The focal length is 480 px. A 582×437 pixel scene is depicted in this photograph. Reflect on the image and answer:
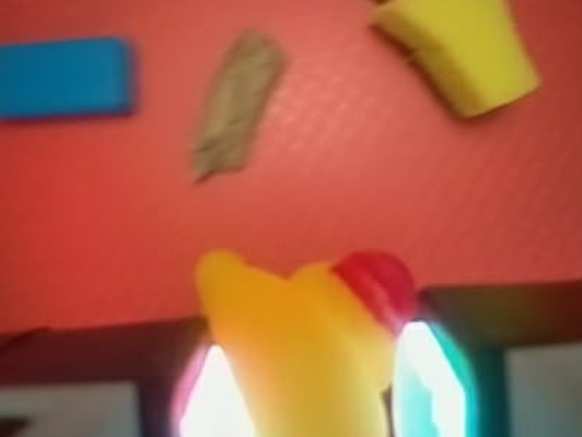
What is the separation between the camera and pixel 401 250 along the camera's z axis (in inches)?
8.21

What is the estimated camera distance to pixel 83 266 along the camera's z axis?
21.3 cm

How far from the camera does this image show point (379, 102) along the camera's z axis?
20.3cm

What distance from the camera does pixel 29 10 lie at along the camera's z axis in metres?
0.204

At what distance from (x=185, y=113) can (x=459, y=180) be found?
0.403 feet

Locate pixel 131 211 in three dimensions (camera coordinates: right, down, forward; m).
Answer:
(-0.069, -0.003, 0.210)

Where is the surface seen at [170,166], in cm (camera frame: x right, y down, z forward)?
(-5.2, -2.2, 20.8)

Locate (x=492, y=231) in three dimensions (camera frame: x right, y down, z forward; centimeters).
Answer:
(8.9, 0.6, 20.7)

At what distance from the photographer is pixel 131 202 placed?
0.210 m

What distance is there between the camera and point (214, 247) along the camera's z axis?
21.1 cm

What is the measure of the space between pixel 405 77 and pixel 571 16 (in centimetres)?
8.2

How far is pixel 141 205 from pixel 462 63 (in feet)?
0.472

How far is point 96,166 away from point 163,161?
0.029m

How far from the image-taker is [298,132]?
20.5 cm

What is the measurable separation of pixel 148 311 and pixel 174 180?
0.191 ft

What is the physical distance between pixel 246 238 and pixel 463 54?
0.380 ft

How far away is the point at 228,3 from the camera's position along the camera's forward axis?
201 millimetres

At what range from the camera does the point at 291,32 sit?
20.2cm
